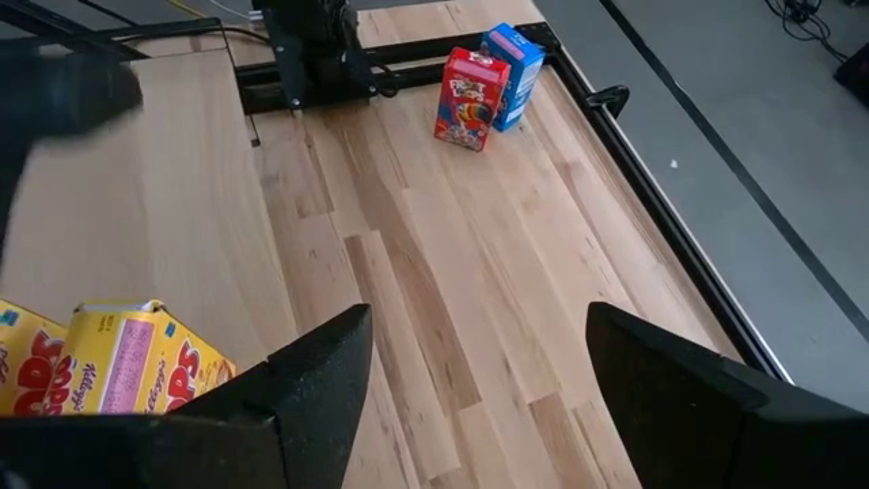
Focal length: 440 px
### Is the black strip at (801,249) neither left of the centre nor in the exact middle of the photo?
yes

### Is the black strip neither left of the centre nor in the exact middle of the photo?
yes

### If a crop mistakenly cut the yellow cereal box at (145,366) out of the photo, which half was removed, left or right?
left

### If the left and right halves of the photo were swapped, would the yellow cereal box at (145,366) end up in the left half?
no

